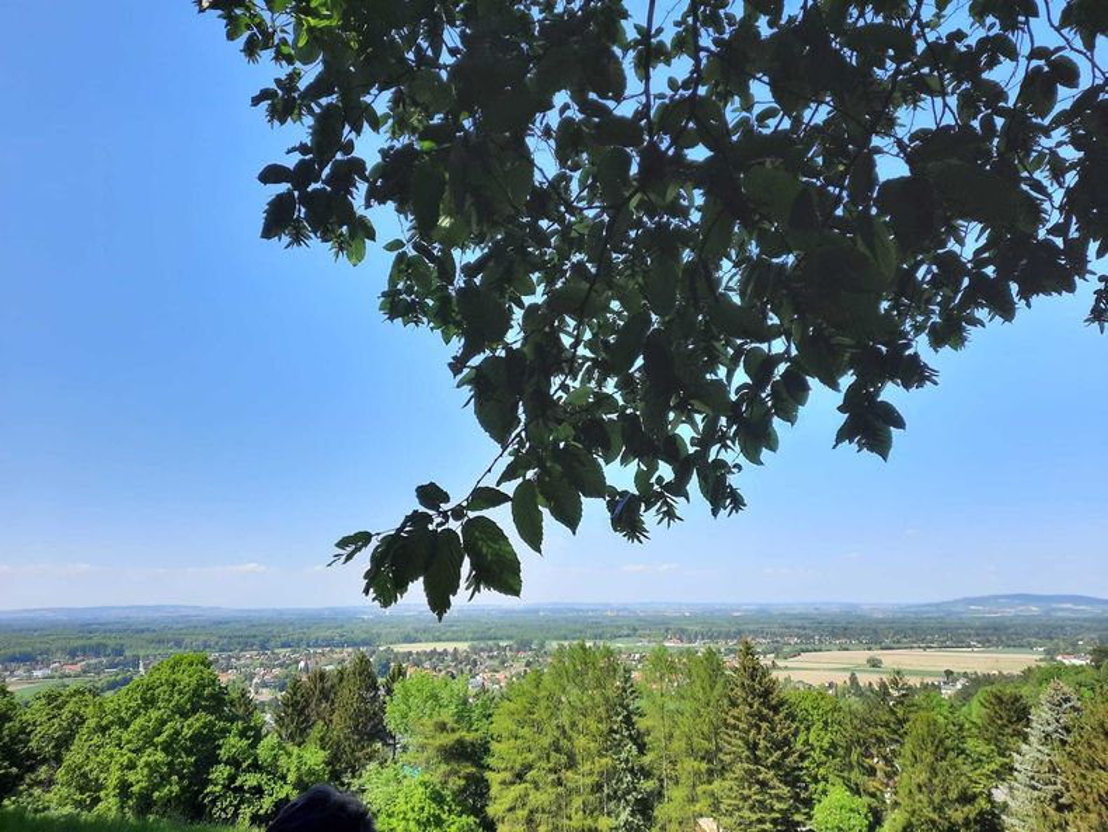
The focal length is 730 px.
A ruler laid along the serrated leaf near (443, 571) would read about 80 millimeters.
